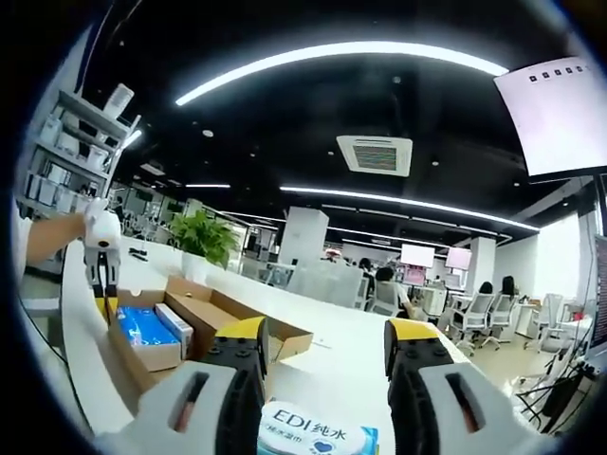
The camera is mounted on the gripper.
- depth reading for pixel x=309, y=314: 0.82 m
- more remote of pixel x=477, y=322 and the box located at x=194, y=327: pixel x=477, y=322
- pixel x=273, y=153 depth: 3.14 m
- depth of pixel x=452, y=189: 2.79 m
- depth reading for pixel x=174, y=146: 3.14 m
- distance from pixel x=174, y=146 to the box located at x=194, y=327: 4.50 m
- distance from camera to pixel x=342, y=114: 2.06 m
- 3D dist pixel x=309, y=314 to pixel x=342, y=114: 2.16 m
